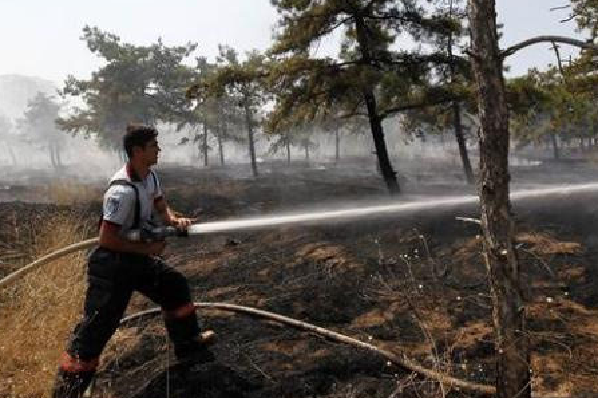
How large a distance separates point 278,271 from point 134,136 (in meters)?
3.60

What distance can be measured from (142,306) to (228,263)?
1.91 m

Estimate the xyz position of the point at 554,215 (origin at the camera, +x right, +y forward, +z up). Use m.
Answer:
(5.21, 9.06, -0.33)

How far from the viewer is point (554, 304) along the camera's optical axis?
4881mm

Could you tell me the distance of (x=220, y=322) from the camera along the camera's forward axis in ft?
16.1

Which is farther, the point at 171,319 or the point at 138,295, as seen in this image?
the point at 138,295

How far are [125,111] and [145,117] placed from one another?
4.73 ft

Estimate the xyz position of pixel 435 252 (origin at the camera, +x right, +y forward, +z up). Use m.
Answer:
(2.15, 7.11, -0.84)

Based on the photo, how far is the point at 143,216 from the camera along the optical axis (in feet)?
12.1

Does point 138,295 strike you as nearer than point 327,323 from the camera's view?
No

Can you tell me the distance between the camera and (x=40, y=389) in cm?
387

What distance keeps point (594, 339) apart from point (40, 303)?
5368 mm

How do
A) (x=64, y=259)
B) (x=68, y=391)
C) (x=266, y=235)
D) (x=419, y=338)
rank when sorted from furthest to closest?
(x=266, y=235), (x=64, y=259), (x=419, y=338), (x=68, y=391)

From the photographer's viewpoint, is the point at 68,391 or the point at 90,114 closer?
the point at 68,391

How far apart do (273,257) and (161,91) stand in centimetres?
2679

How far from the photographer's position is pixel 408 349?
4068 millimetres

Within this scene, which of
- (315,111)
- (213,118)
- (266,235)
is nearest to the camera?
(266,235)

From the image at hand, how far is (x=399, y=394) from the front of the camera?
338cm

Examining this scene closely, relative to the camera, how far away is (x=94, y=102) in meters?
31.0

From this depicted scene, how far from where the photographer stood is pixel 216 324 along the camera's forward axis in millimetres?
4856

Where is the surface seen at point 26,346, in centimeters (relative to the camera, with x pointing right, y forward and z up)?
(-255, 449, -137)

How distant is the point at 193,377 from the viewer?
380 cm

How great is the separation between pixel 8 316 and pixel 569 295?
6.08 metres
